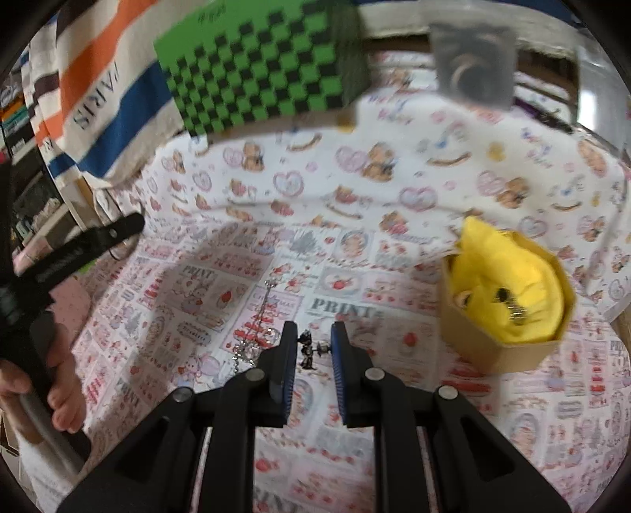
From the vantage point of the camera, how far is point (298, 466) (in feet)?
0.389

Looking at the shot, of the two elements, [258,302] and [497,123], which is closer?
[497,123]

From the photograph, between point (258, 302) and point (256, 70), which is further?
point (258, 302)

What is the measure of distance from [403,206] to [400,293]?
84 mm

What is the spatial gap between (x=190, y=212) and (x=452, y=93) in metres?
0.389

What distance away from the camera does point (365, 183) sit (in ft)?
0.705

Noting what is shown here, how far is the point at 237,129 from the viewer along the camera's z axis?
0.214 m

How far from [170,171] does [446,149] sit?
35.4cm

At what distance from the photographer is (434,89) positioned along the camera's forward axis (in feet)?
0.559

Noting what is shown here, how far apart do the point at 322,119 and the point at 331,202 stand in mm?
91

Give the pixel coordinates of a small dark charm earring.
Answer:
(308, 349)

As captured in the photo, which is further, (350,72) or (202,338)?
(202,338)

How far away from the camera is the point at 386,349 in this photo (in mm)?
167

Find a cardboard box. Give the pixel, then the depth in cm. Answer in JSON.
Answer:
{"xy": [508, 351], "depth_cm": 10.5}

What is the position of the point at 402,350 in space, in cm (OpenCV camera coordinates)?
(6.6, 6.2, 16.3)

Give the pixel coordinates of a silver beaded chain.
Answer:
[256,331]

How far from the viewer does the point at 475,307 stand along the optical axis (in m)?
0.127

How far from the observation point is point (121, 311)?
25.8 centimetres

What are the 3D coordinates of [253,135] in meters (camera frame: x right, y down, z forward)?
(-0.061, -0.133, 0.214)

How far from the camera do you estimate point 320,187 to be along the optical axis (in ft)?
0.775
